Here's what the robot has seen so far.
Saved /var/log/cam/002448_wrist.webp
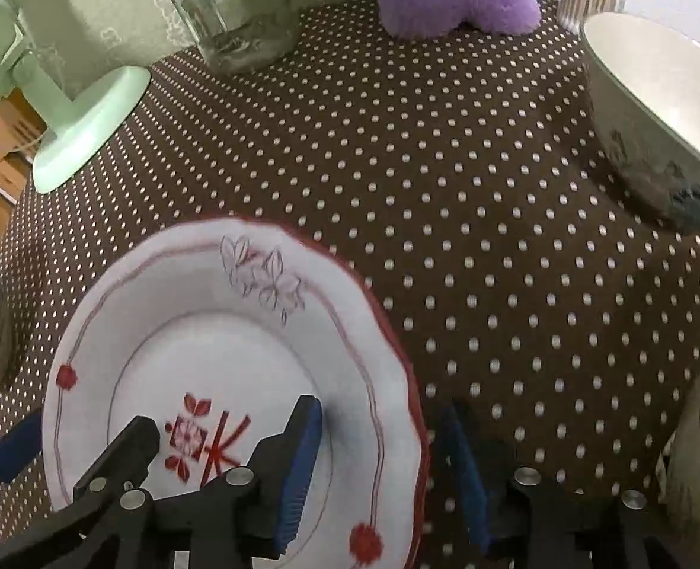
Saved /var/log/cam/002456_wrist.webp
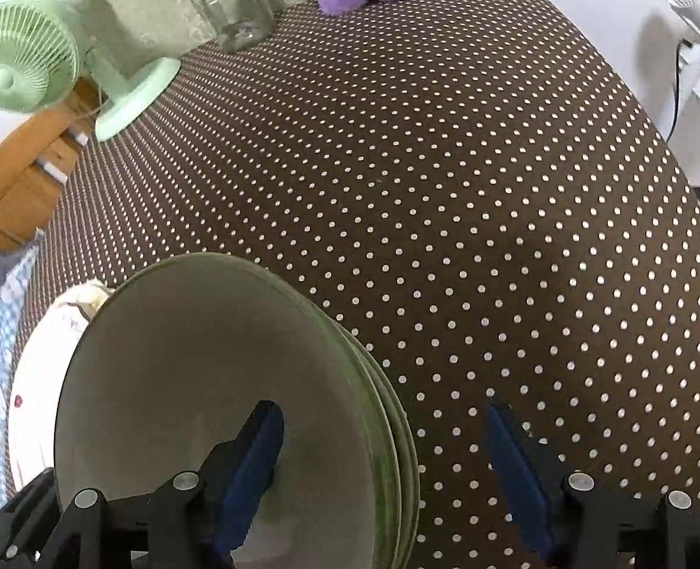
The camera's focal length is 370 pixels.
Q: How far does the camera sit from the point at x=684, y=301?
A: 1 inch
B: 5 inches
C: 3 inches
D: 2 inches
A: B
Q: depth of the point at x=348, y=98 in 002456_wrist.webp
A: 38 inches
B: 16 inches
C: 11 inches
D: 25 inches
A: C
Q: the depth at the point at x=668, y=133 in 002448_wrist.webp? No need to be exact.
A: 3 inches
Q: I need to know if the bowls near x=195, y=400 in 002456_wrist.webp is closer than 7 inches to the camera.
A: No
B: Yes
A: B
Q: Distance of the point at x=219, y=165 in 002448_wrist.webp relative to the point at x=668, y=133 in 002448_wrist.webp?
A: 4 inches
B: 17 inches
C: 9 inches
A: C
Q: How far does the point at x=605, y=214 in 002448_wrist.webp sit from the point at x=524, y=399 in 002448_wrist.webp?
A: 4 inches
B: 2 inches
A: A
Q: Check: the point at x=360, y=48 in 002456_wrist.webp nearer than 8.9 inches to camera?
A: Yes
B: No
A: B
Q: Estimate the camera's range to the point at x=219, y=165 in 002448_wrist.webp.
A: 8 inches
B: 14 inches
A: A
